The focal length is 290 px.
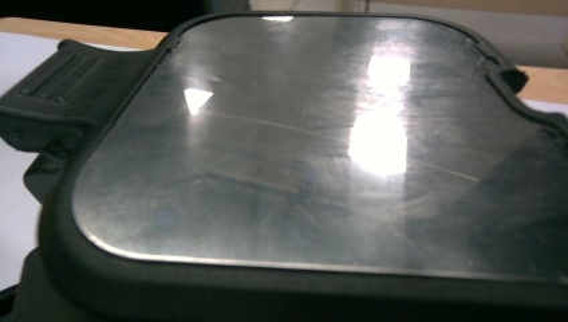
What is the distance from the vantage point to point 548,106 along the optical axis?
0.218 meters

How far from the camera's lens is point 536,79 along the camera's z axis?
0.241 metres

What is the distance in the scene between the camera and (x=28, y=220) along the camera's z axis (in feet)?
0.579

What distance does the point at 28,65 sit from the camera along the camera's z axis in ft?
1.020

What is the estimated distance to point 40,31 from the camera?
14.98 inches

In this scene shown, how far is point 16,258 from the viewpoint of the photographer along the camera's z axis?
0.526ft
